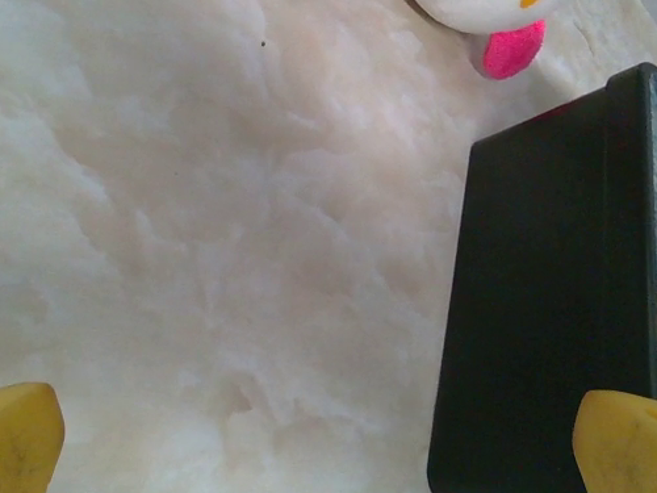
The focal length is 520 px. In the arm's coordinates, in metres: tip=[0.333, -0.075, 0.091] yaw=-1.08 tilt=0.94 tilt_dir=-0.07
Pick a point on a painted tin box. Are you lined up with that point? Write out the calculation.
Painted tin box: at (560, 325)
Where the gripper would land, going straight down: (163, 400)
Error right in the picture ≈ 0.119 m
Error up in the picture ≈ 0.026 m
Picture right, in the arm's axes = (cos(yaw), sin(yaw)) = (cos(-1.08), sin(-1.08)) = (0.471, -0.882)
Picture up, in the arm's axes = (-sin(yaw), cos(yaw)) = (0.882, 0.471)
Move = error right × picture right + error up × picture up = 0.119 × (0.471, -0.882) + 0.026 × (0.882, 0.471) = (0.079, -0.093) m
Target = tip + move = (0.333, -0.075) + (0.079, -0.093) = (0.412, -0.168) m
Distance to move = √(0.079² + (-0.093)²) = 0.122 m
Lined up (within 0.02 m)? 0.122 ≥ 0.02, so no
